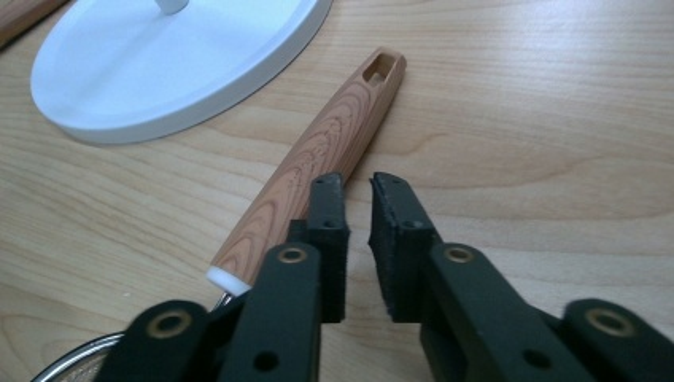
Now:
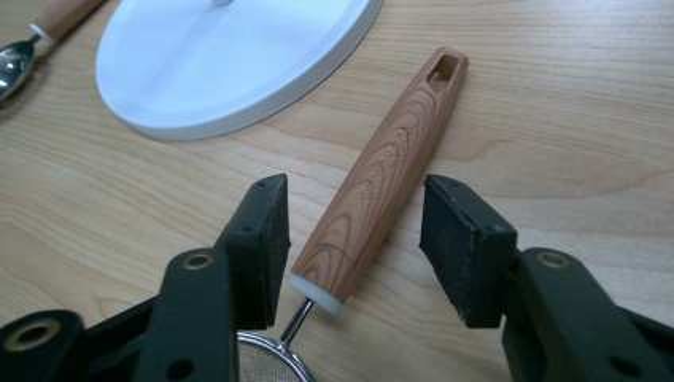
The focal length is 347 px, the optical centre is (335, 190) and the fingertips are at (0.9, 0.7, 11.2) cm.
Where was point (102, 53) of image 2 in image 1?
[39, 61]
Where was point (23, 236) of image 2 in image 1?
out of view
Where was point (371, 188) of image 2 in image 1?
[299, 175]
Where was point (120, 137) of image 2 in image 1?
[51, 143]
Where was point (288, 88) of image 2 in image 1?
[228, 89]
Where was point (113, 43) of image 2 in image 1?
[53, 51]
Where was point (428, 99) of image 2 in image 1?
[363, 92]
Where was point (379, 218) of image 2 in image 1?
[307, 205]
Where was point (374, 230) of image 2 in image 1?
[301, 217]
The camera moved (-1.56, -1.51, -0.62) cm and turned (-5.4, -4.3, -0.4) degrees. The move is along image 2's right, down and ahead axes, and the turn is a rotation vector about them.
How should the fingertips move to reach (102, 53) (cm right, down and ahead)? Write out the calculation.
In image 1: (39, 61)
Lens distortion: small
With the camera's turn undone = (39, 61) rotated by (5.4, 4.3, 0.4) degrees = (72, 29)
Parallax in x = 72 − 102 = -30 px
Pixels from centre = 72 − 335 = -263 px
Depth = (focal length × move right − pixels from centre × move ahead) ÷ parallax = (347 × (-1.56) − (-263) × (-0.62)) ÷ (-30) = (-541.32 − 163.06) ÷ (-30) = -704.38 ÷ (-30) = 23.5 cm
Right of the camera ≈ -16.0 cm
Down from the camera ≈ -9.4 cm
Offset = (right, down, depth) − fingertips = (-16.0, -9.4, 23.5) − (0.9, 0.7, 11.2) = (-16.9, -10.1, 12.3) cm
Is that point where the fingertips would close? no
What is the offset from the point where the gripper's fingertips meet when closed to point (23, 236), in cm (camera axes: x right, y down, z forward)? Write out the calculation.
In image 1: out of view, so can't triangulate
Estimated depth ≈ 20.4 cm
Right of the camera ≈ -18.6 cm
Down from the camera ≈ 2.7 cm
Offset = (right, down, depth) − fingertips = (-18.6, 2.7, 20.4) − (0.9, 0.7, 11.2) = (-19.5, 2.0, 9.2) cm
Is that point where the fingertips would close? no
